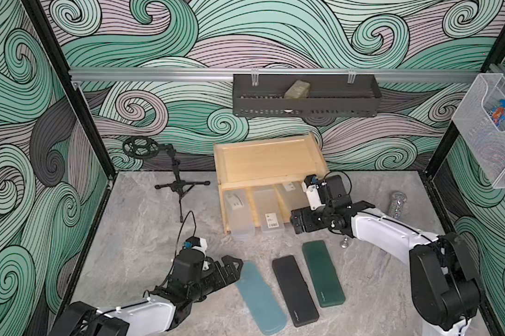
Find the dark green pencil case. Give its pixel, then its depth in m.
(328, 284), 0.947 m
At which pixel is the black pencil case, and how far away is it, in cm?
(303, 308), 89.1 cm
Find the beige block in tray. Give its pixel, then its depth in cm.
(299, 89), 92.8 cm
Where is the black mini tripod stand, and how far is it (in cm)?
(138, 146), 95.0 cm
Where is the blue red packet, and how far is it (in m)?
(500, 113), 0.852 m
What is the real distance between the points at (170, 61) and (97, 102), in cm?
29.5
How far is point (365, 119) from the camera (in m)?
1.12
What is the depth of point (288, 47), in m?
0.93
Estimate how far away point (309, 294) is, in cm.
91.2
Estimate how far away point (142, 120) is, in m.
1.12
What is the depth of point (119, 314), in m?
0.51
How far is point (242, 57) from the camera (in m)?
0.97
